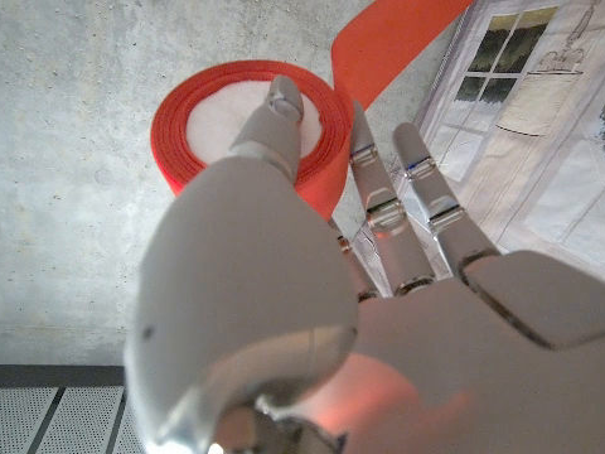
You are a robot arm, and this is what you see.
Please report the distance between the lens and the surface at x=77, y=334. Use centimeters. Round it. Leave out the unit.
101
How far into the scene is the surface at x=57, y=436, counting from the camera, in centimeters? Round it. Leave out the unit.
90
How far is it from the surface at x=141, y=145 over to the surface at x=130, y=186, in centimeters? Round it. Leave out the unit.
12
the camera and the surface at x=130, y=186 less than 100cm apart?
yes
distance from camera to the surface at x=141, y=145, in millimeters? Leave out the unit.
801
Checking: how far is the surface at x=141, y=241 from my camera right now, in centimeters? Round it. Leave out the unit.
92
